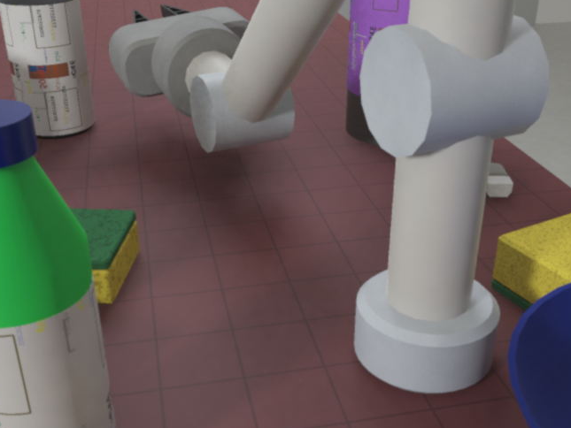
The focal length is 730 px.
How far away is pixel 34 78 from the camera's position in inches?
24.52

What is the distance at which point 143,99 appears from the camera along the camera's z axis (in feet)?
2.47

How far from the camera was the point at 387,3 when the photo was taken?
583mm

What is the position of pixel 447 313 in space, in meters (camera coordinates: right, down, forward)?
(0.076, 0.047, 0.342)

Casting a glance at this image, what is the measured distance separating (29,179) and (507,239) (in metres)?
0.28

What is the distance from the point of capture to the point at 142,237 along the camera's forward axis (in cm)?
48.9

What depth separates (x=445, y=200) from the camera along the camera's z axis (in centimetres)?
31.4

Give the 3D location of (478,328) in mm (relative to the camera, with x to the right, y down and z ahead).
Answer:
(90, 54, 339)

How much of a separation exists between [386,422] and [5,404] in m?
0.17

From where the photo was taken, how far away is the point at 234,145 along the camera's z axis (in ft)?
1.66

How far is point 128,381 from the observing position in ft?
1.17

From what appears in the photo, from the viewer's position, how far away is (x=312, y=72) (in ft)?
2.76

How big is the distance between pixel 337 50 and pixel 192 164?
390 millimetres

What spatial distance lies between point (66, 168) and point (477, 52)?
400 mm

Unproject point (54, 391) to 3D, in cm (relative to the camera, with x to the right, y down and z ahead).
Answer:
(-8.1, 6.2, 25.5)

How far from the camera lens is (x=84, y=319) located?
257mm
